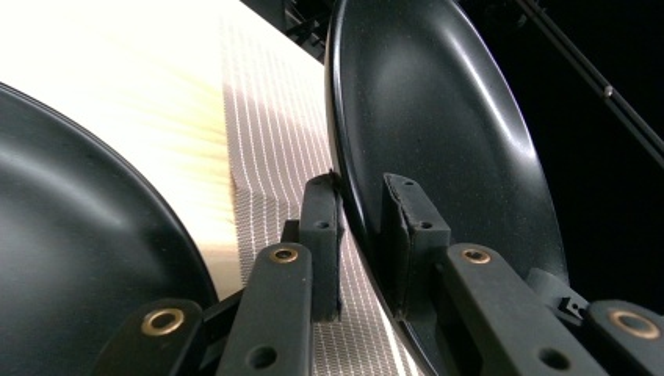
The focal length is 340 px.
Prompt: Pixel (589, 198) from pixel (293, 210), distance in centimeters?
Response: 108.1

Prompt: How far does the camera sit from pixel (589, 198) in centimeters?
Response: 100.8

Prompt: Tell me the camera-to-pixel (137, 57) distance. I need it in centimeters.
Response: 23.8

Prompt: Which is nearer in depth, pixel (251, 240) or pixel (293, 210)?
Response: pixel (251, 240)

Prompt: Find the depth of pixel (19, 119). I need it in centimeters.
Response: 12.1

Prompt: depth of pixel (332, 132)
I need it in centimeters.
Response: 10.1

